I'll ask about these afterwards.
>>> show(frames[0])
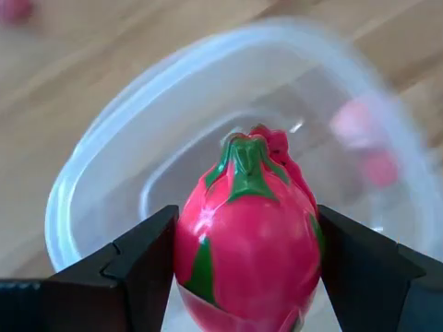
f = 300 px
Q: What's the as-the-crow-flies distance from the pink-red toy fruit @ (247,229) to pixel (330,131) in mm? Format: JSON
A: {"result_mm": 136}
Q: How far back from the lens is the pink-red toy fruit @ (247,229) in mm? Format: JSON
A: {"result_mm": 77}
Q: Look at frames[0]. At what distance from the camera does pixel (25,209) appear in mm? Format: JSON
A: {"result_mm": 174}
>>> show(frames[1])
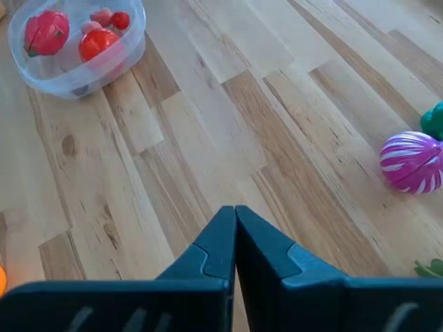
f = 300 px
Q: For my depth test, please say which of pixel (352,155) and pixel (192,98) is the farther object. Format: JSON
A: {"result": "pixel (192,98)"}
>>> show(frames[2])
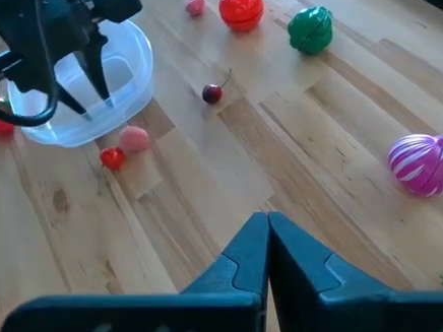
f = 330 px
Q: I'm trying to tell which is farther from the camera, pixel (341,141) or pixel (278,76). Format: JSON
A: {"result": "pixel (278,76)"}
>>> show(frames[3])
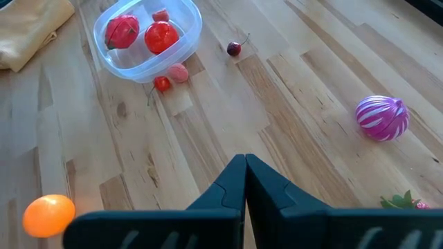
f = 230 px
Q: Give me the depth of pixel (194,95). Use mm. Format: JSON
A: {"result_mm": 359}
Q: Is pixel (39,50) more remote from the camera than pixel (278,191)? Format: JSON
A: {"result": true}
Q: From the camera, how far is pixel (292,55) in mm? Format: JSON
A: {"result_mm": 355}
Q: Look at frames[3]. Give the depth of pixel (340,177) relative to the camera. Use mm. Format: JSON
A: {"result_mm": 273}
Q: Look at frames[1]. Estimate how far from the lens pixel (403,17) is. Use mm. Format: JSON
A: {"result_mm": 356}
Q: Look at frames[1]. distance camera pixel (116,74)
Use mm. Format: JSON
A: {"result_mm": 383}
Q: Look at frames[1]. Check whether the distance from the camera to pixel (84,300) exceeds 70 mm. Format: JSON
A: {"result": false}
